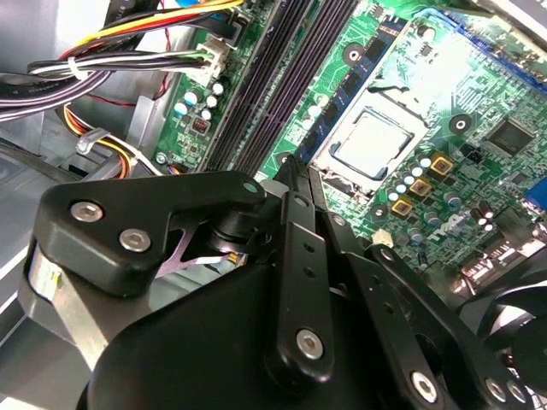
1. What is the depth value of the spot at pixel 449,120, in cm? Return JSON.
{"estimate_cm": 19.5}
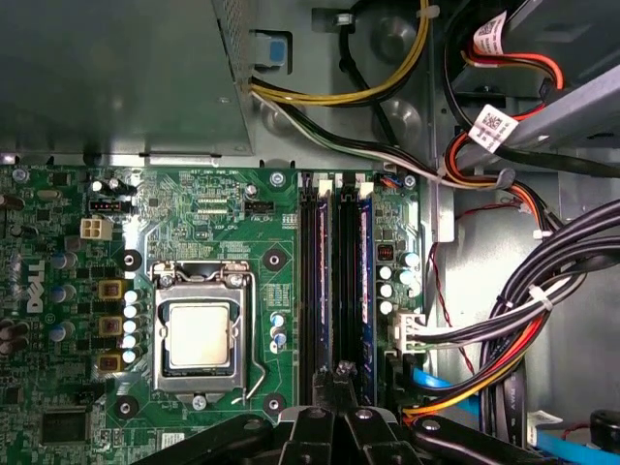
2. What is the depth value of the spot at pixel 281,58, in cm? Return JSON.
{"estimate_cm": 22.3}
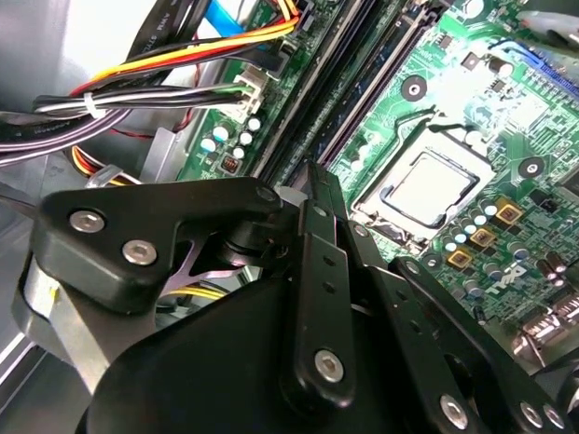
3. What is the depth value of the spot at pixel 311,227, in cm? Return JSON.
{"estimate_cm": 10.9}
